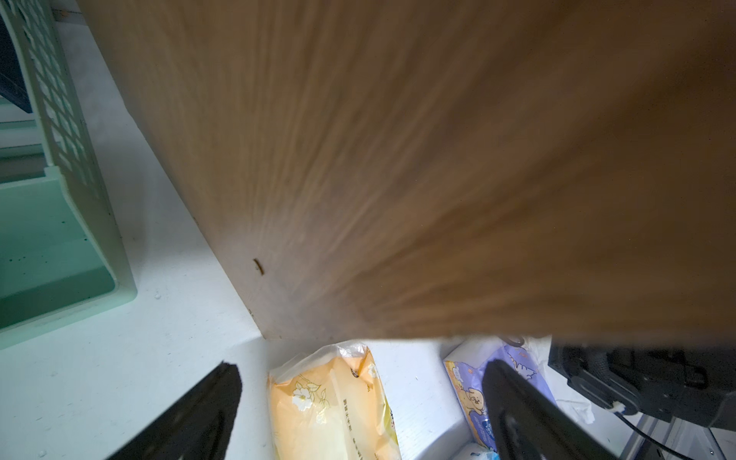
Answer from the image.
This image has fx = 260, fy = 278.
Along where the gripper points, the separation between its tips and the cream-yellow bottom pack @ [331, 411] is 6.5 cm.
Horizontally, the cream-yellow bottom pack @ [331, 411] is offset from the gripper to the left.
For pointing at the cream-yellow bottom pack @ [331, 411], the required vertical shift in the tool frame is down.
